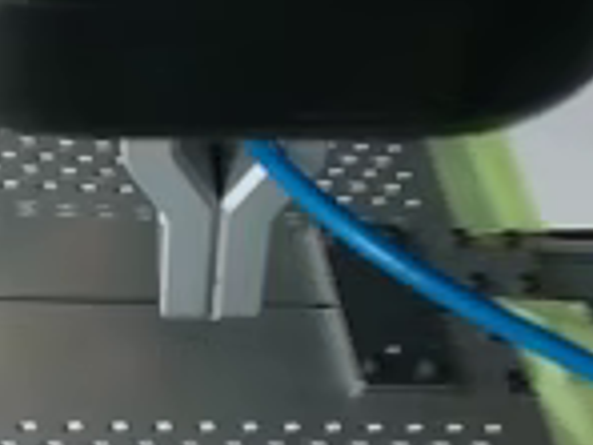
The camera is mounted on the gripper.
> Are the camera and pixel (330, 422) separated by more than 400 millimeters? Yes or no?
yes
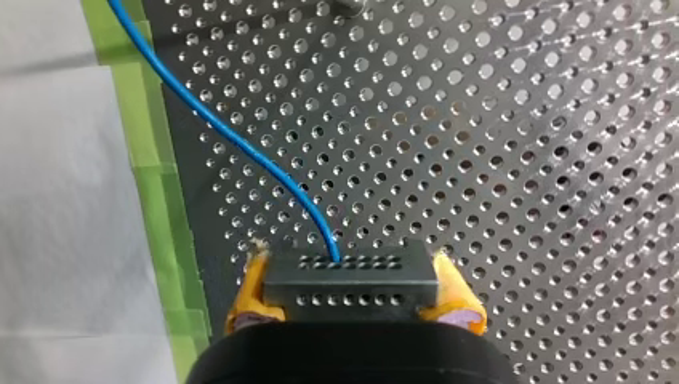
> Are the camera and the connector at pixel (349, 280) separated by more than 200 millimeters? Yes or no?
no
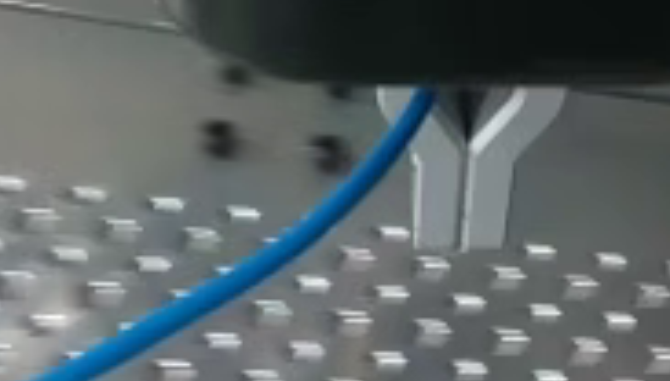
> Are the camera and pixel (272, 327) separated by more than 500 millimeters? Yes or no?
no
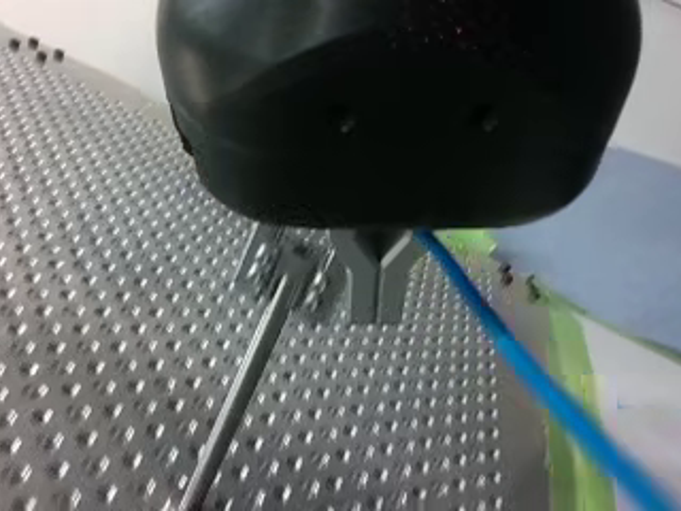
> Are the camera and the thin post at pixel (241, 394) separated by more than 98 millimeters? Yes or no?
yes
